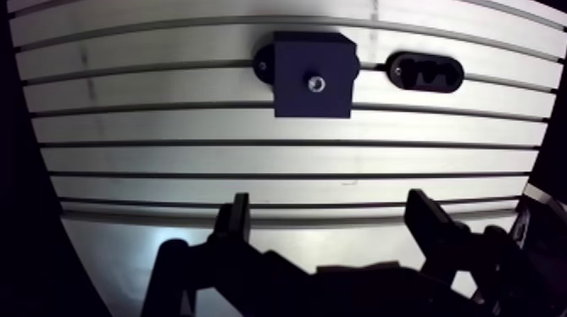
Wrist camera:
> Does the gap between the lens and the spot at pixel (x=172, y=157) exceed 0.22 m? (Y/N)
Y
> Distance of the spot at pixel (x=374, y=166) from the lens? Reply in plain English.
The depth is 0.425 m.
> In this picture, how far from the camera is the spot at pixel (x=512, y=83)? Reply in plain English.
The camera is 0.371 m from the spot at pixel (x=512, y=83).
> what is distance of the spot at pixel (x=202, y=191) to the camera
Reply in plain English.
Roughly 0.436 m from the viewpoint.
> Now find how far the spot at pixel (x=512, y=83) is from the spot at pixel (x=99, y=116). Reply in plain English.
Close to 0.569 m.
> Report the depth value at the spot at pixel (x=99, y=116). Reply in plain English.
Maybe 0.374 m.
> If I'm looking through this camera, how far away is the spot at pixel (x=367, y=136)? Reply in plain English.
The camera is 0.402 m from the spot at pixel (x=367, y=136).
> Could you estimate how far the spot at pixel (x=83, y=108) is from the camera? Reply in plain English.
Somewhere near 0.372 m.
